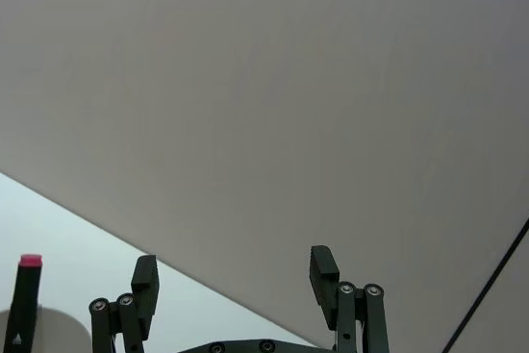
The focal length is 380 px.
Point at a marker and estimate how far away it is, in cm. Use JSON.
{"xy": [22, 313], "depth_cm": 22.1}
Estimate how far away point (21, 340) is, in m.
0.220
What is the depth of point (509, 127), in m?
0.262
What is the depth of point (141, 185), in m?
0.443
